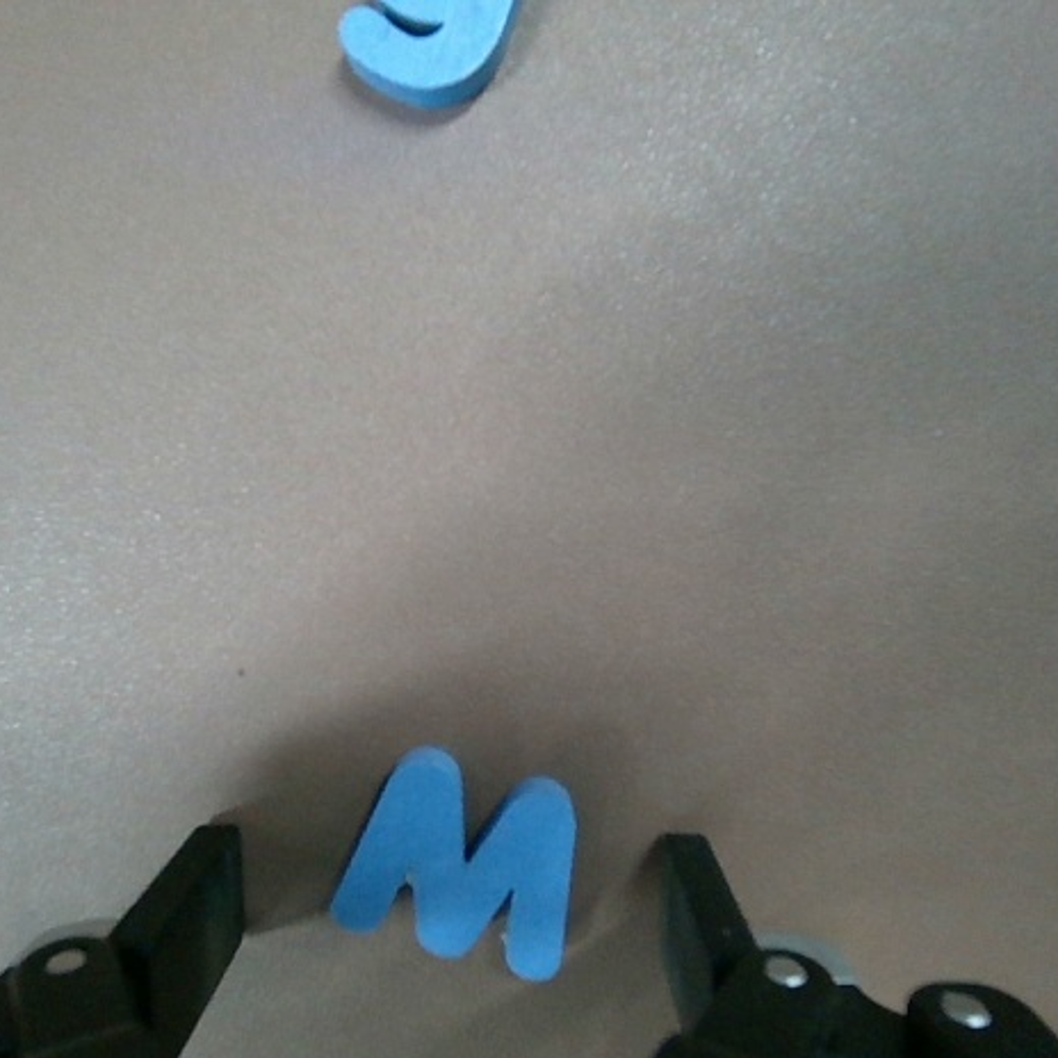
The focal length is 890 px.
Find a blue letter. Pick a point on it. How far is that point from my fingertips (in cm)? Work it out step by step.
Where the fingertips would meet: at (448, 891), depth ≈ 16.4 cm
Blue letter: at (413, 842), depth ≈ 13.9 cm
Forward = object depth - fingertip depth = 13.9 - 16.4 = -2.5 cm
Right of the fingertips ≈ -0.4 cm
Down from the fingertips ≈ -1.7 cm
Distance = √(forward² + right² + down²) = √((-2.5)² + (-0.4)² + (-1.7)²) = 3.0 cm
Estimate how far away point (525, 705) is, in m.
0.143
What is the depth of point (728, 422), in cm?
13.8
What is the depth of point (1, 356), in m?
0.139
